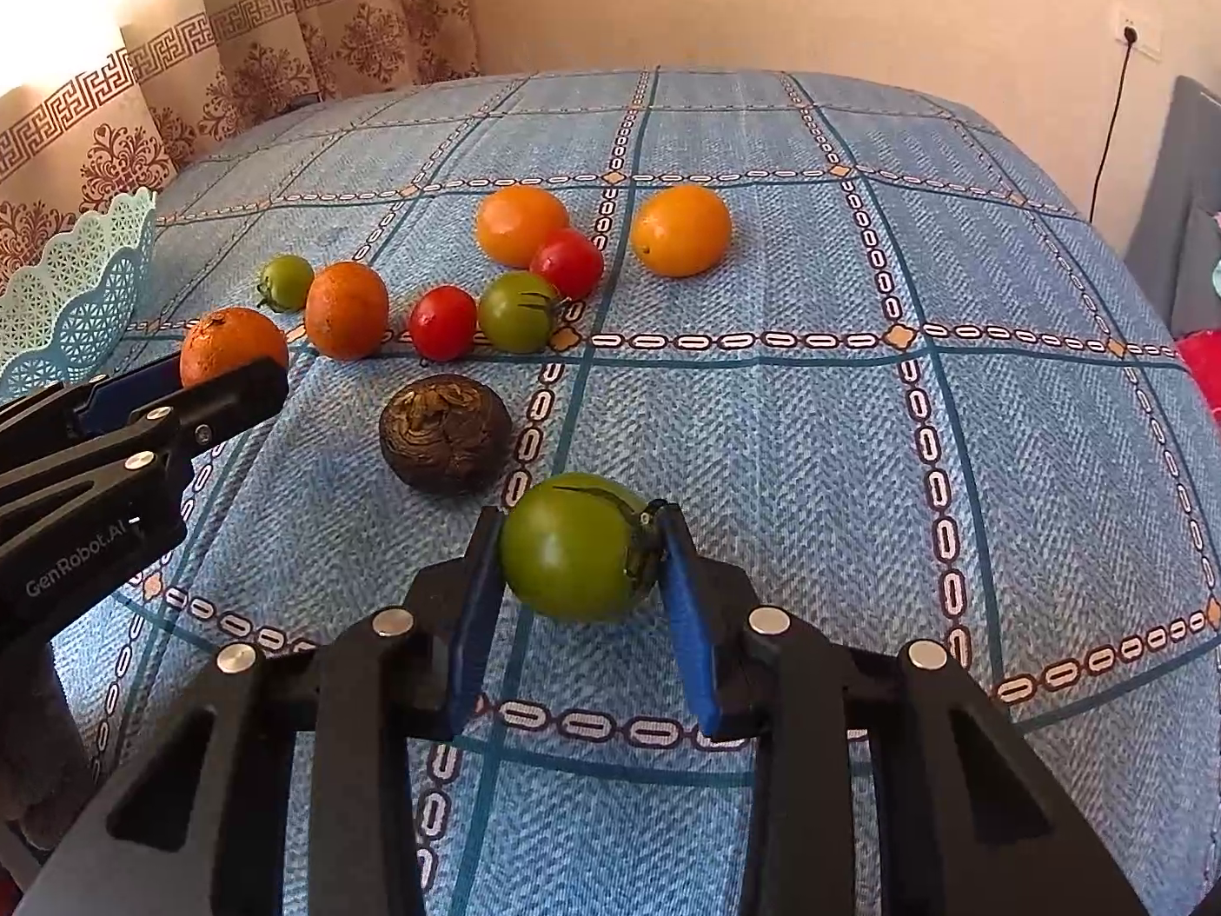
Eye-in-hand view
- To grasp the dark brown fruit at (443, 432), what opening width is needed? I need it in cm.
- 4.0 centimeters
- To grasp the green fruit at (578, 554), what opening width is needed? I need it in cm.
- 3.2 centimeters
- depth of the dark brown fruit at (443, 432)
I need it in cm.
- 14.9 centimeters
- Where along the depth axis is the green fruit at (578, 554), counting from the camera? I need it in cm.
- 9.8 centimeters
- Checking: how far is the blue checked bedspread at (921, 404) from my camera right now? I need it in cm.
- 15.2 centimeters
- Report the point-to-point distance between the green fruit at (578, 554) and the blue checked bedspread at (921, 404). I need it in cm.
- 12.8 centimeters
